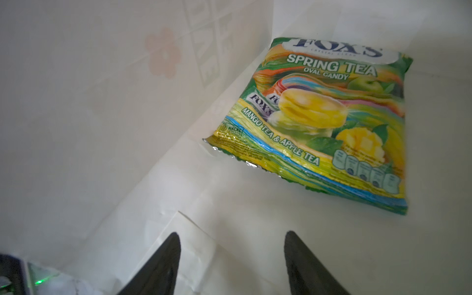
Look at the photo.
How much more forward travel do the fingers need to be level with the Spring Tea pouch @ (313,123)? About 6.1 centimeters along the axis.
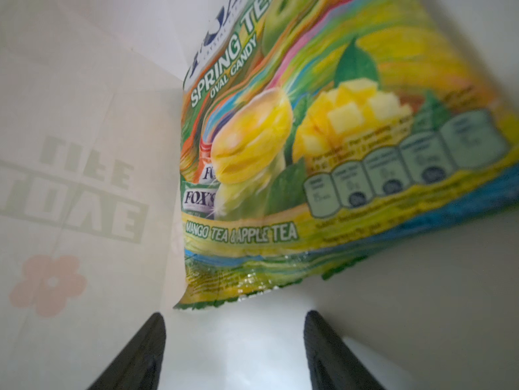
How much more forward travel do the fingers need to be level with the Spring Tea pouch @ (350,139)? About 1.0 centimeters along the axis.
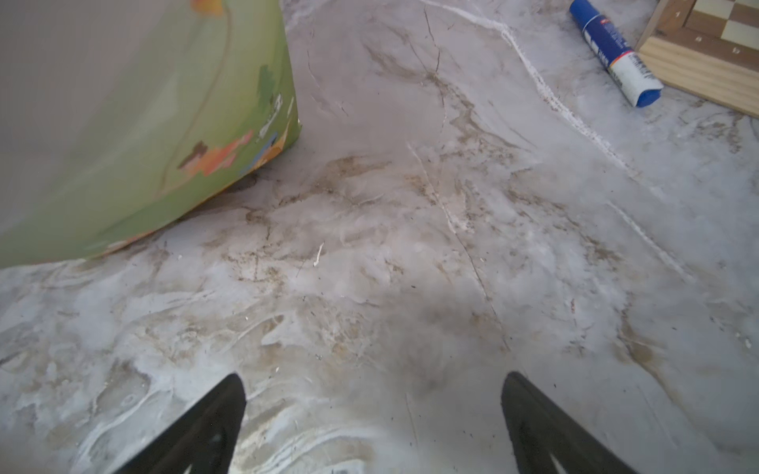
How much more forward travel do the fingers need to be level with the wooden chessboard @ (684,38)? About 20.0 centimeters along the axis.
